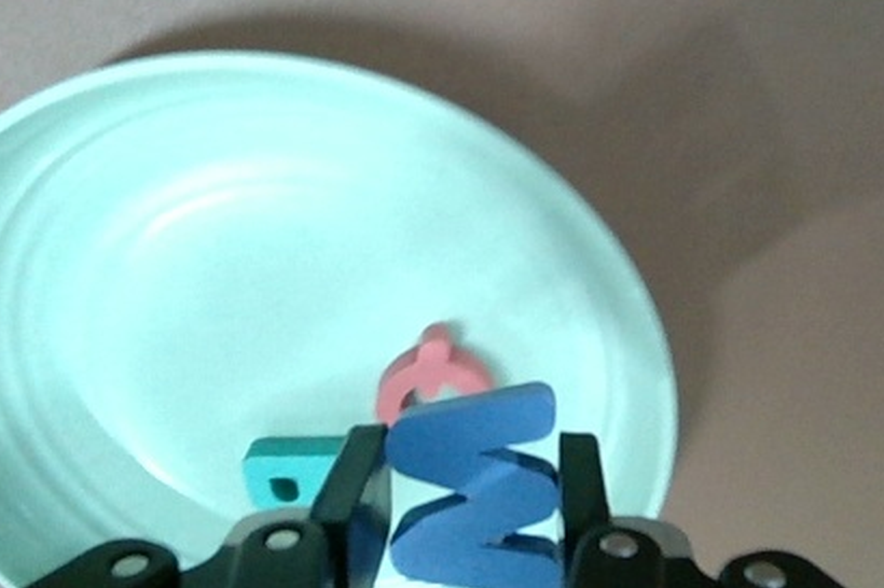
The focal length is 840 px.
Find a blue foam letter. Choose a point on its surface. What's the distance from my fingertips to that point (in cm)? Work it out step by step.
Where the fingertips would meet: at (471, 503), depth ≈ 16.4 cm
Blue foam letter: at (462, 543), depth ≈ 14.8 cm
Ahead = object depth − fingertip depth = 14.8 − 16.4 = -1.6 cm
Right of the fingertips ≈ -0.1 cm
Down from the fingertips ≈ 0.1 cm
Straight-line distance = √(ahead² + right² + down²) = √((-1.6)² + (-0.1)² + 0.1²) = 1.6 cm
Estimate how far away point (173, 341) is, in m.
0.23
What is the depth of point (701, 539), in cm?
26.0
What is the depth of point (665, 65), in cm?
20.1
